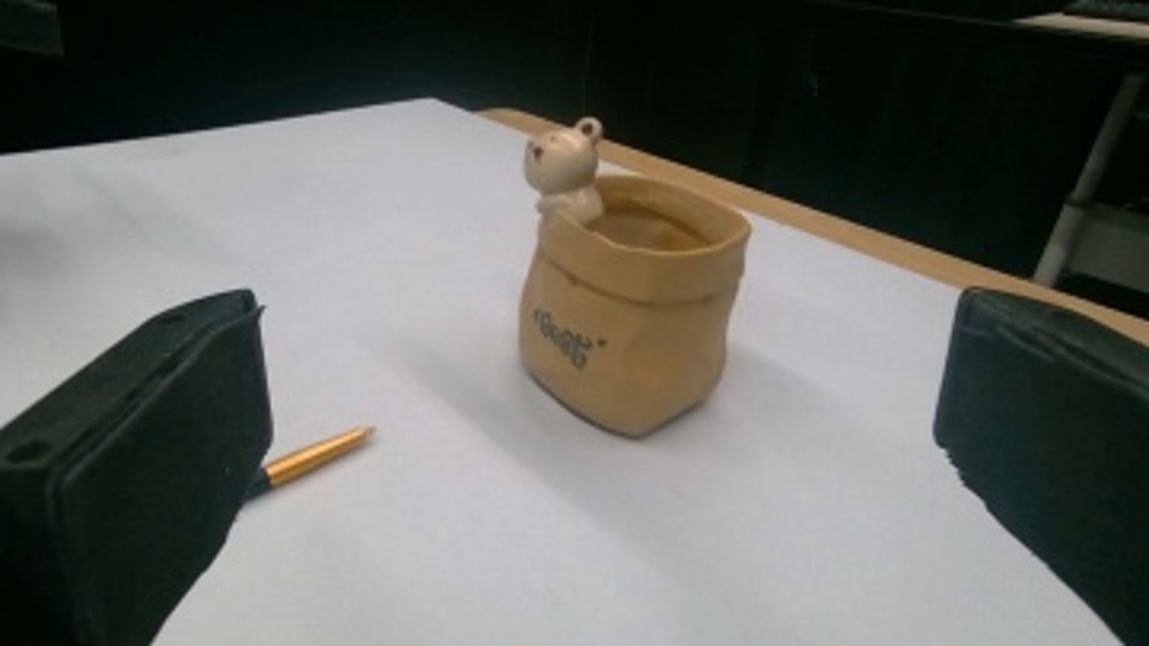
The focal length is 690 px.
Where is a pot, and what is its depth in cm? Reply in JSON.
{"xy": [628, 300], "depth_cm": 23.3}
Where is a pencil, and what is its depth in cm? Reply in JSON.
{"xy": [313, 456], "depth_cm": 23.1}
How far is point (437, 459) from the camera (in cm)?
24.1
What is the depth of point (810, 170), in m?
1.859
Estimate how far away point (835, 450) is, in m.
0.257
